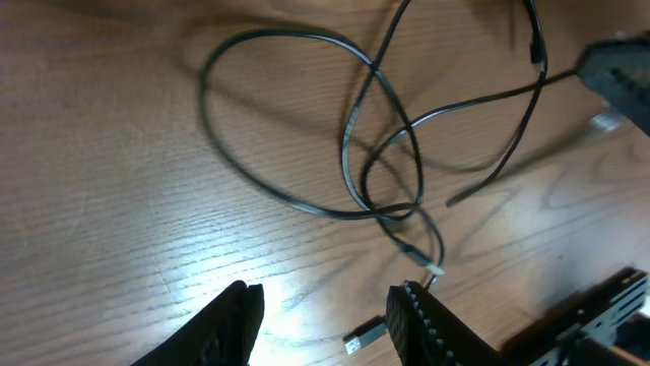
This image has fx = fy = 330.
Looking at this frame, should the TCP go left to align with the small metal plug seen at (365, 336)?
No
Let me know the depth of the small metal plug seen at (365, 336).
The camera is 28.8 centimeters from the small metal plug seen at (365, 336).
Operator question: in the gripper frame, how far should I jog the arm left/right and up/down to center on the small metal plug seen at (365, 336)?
Aligning the claw with the small metal plug seen at (365, 336) in gripper coordinates takes 3.4 centimeters to the right and 17.5 centimeters down.
